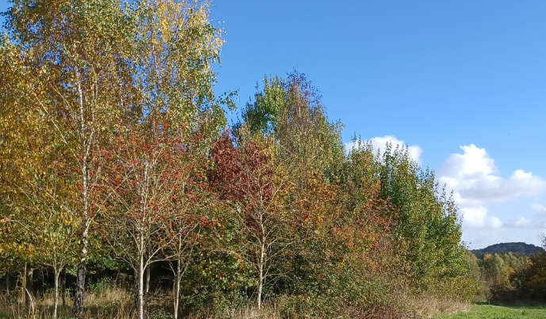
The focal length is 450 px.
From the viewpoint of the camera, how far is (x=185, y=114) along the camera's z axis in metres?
14.5

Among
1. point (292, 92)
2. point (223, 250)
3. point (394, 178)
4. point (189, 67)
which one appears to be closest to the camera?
point (223, 250)

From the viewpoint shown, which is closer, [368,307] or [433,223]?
[368,307]

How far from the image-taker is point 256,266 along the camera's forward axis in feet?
43.4

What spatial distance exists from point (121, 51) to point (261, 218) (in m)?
7.13

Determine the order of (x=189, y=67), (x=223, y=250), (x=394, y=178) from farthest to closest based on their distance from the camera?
(x=394, y=178), (x=189, y=67), (x=223, y=250)

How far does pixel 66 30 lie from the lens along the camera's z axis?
14.6 meters

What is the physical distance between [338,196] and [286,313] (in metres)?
5.79

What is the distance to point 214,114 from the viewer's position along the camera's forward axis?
54.4 ft

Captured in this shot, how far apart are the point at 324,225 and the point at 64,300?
342 inches

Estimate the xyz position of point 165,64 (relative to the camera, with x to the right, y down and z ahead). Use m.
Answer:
(-3.66, -3.21, 15.70)

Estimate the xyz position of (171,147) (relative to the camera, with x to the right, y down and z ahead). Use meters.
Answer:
(-2.64, -0.29, 11.87)

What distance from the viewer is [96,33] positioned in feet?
46.6

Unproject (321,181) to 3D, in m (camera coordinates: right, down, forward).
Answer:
(1.85, 0.86, 17.21)

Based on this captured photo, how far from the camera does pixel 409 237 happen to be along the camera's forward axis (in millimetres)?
21336

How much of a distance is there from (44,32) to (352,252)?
467 inches

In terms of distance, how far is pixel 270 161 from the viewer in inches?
554

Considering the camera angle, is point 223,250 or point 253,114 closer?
point 223,250

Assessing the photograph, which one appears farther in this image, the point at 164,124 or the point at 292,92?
the point at 292,92

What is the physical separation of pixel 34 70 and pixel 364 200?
12903mm

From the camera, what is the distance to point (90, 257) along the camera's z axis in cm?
1410

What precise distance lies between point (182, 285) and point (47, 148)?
224 inches

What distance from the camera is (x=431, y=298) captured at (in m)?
18.9
